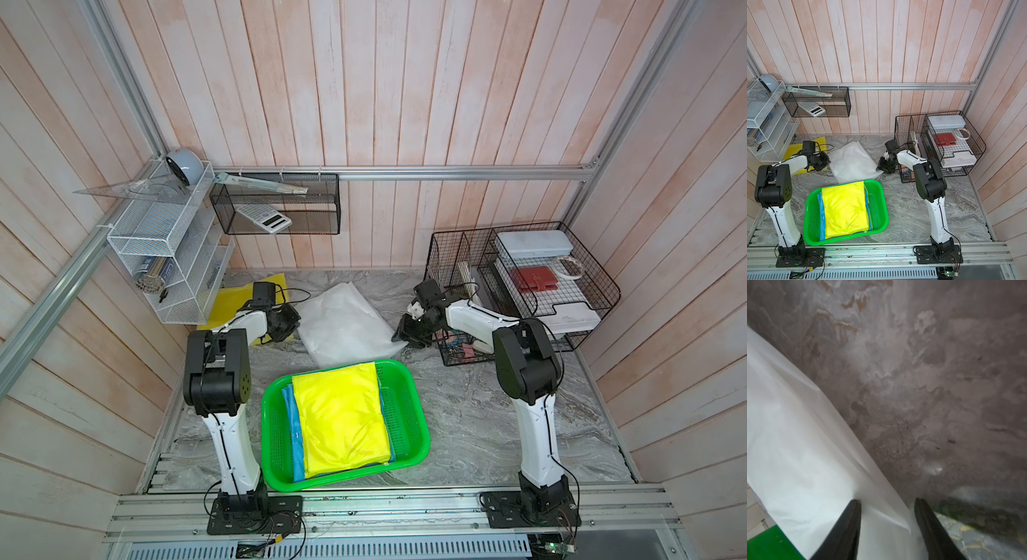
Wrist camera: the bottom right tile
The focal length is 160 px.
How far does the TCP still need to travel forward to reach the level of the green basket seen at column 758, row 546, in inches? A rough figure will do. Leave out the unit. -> 3
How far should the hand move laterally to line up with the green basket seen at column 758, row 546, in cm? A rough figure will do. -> 22 to the left
